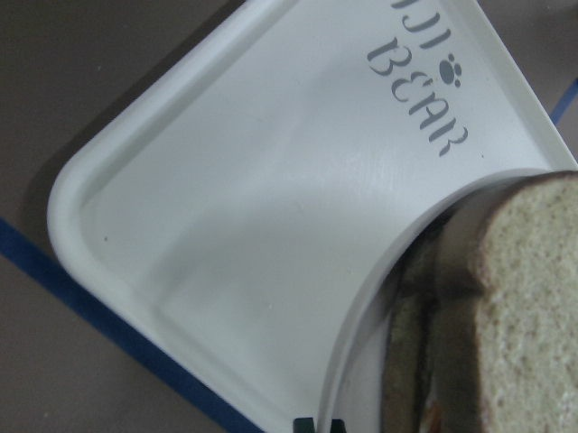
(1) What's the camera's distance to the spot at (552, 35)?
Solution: 12.4in.
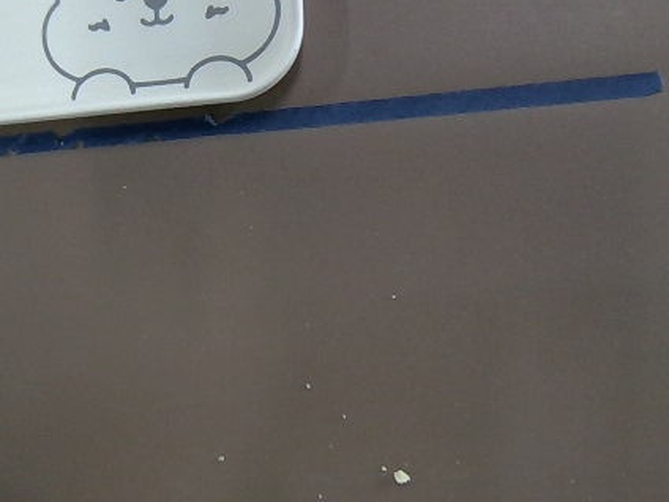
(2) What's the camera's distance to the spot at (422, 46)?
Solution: 12.8in.
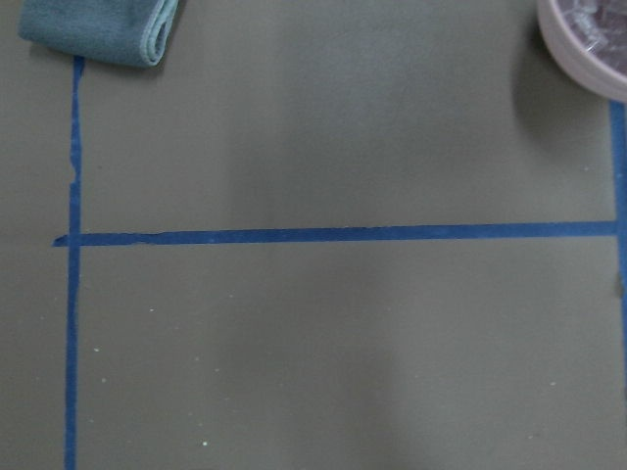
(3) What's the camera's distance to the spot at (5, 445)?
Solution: 14.0in.
